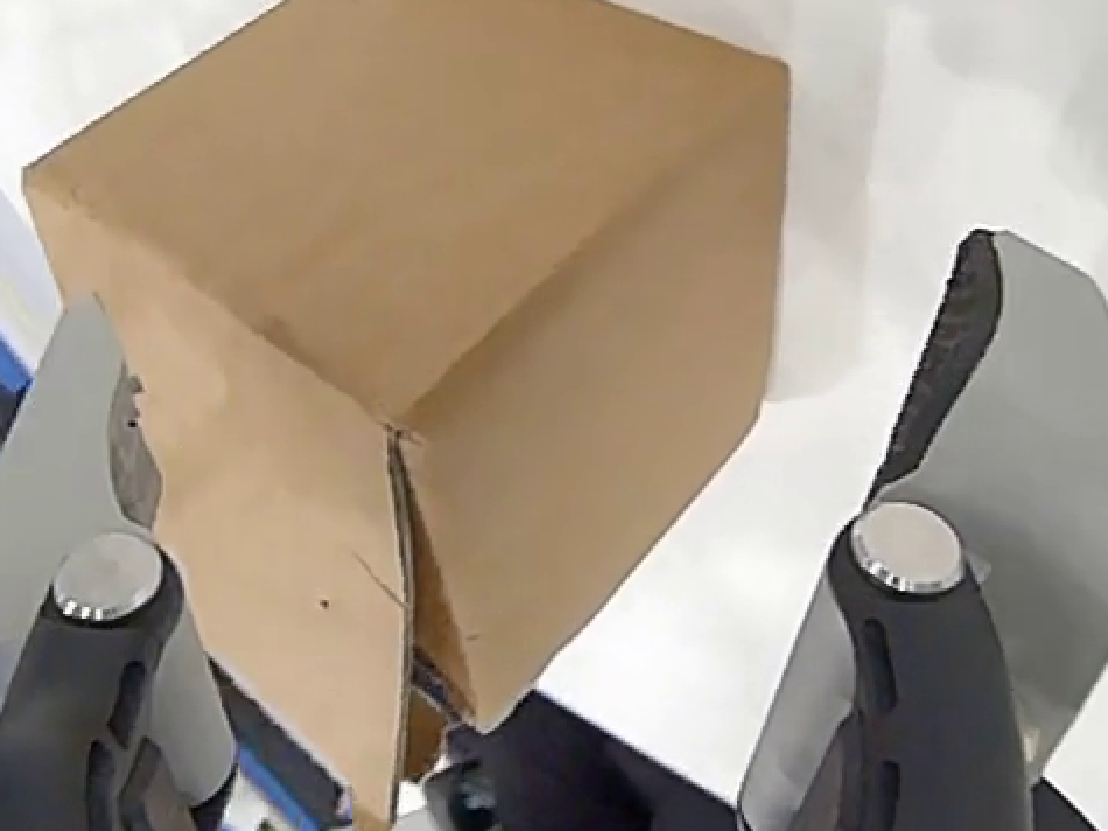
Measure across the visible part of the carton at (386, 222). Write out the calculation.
Actual size ≈ 10.5 cm
Opposite edges: (233, 36), (654, 545)
Apparent size = sqrt((654 - 233)^2 + (545 - 36)^2) = 661 px
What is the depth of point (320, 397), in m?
0.127
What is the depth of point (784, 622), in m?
0.275
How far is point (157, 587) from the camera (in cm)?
8.8
